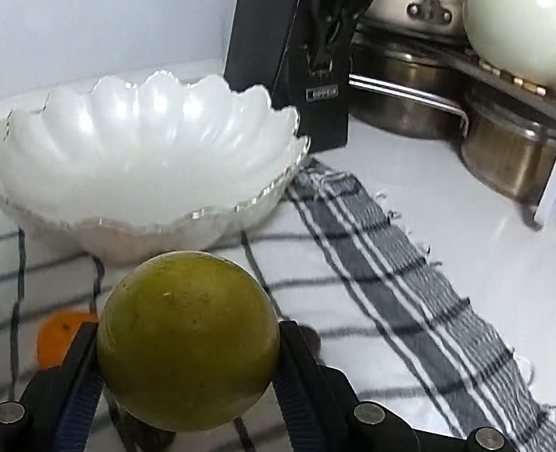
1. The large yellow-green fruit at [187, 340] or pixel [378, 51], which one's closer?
Should be the large yellow-green fruit at [187, 340].
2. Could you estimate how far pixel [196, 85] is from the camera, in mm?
The depth is 459 mm.
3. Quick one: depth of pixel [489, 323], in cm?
28.3 cm or so.
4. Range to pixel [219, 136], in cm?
44.2 cm, roughly.
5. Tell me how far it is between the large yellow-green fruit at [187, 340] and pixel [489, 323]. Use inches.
Looks like 10.5 in.
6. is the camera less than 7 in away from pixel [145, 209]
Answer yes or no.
no
